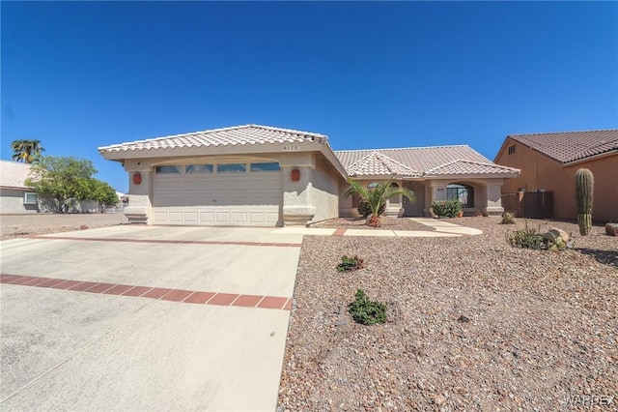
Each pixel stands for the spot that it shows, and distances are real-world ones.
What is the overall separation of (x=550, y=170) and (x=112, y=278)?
22.4 meters

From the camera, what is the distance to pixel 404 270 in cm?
451

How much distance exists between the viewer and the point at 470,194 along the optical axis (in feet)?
65.6

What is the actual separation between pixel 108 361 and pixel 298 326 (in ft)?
5.52

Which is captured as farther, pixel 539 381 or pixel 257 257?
pixel 257 257

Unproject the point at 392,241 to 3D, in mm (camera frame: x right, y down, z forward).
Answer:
(2024, 854, 6812)

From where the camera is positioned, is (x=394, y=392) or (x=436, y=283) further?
(x=436, y=283)

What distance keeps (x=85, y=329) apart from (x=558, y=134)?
95.7 feet

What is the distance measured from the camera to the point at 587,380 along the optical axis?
2123 millimetres

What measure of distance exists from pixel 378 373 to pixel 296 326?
100 centimetres

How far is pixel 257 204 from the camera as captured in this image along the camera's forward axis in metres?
10.3

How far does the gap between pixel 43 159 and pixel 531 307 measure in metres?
44.4

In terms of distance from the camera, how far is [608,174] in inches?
500

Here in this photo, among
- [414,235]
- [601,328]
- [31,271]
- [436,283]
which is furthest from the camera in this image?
[414,235]

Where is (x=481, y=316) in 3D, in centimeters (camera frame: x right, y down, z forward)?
(189, 121, 308)

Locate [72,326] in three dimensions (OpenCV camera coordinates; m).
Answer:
(-2.46, 1.25, 2.93)

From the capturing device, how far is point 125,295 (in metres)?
3.70

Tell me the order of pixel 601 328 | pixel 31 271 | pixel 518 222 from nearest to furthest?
1. pixel 601 328
2. pixel 31 271
3. pixel 518 222

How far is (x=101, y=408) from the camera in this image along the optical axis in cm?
188

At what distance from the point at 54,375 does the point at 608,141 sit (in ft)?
79.4

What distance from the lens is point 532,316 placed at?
3076 mm

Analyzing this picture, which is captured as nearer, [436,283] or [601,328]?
[601,328]

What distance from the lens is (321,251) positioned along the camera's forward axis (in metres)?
5.79
